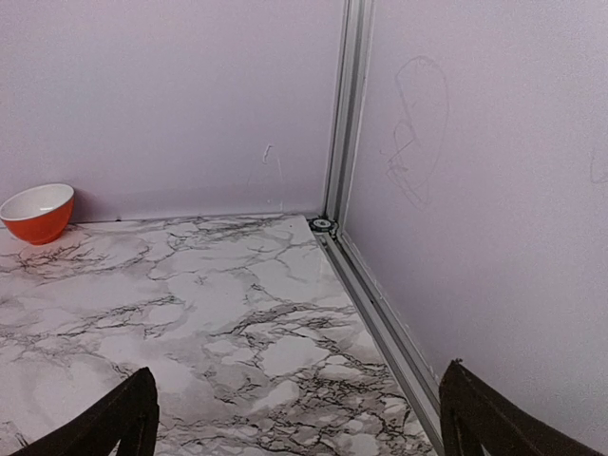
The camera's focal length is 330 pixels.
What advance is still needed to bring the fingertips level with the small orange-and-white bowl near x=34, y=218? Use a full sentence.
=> Along the tool axis, the small orange-and-white bowl near x=34, y=218 sits beyond the tool tip by 22.7 cm.
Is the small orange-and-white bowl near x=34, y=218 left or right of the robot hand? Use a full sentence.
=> With respect to the fingers, the small orange-and-white bowl near x=34, y=218 is located on the left.
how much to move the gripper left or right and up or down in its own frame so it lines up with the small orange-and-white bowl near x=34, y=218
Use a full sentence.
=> The in-plane displacement from the gripper axis to the small orange-and-white bowl near x=34, y=218 amounts to 32.2 cm left and 4.3 cm down.
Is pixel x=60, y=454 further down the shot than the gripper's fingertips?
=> Yes.
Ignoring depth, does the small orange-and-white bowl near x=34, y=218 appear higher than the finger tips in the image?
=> Yes.
